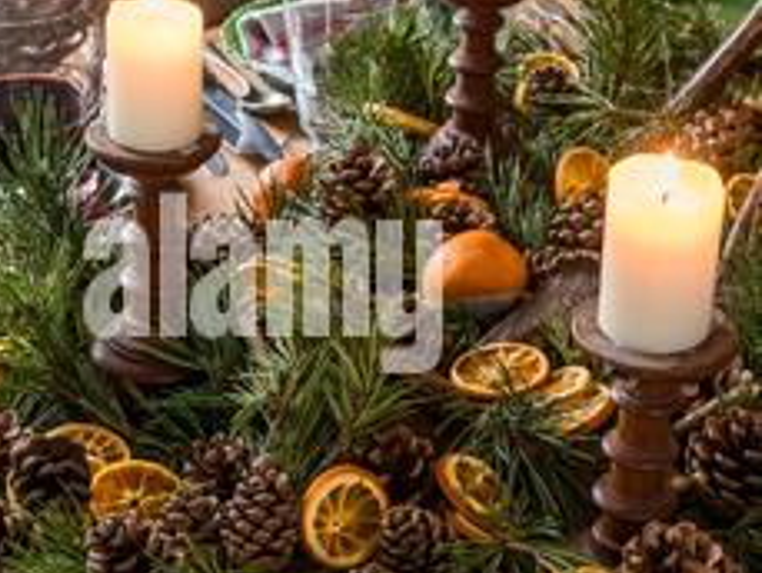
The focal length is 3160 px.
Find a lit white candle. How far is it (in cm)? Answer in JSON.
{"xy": [660, 251], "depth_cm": 151.2}
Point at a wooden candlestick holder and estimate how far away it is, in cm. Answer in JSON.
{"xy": [643, 428], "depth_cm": 156.5}
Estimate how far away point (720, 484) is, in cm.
161.5
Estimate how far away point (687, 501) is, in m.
1.647
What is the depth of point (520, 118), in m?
2.067
